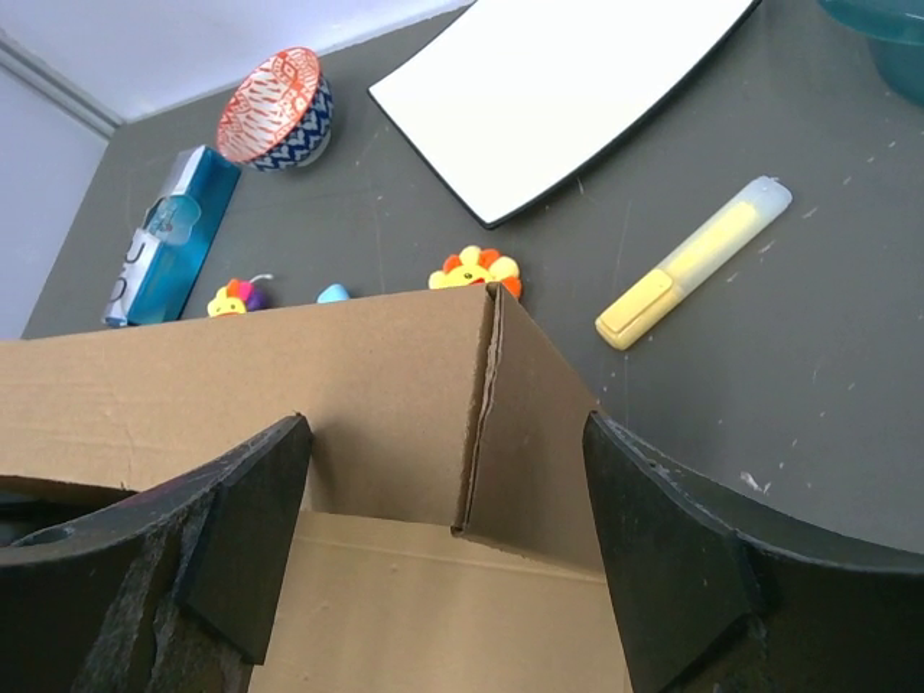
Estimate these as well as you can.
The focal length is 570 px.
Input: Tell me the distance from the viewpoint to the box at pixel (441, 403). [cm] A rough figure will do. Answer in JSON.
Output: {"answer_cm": 14}
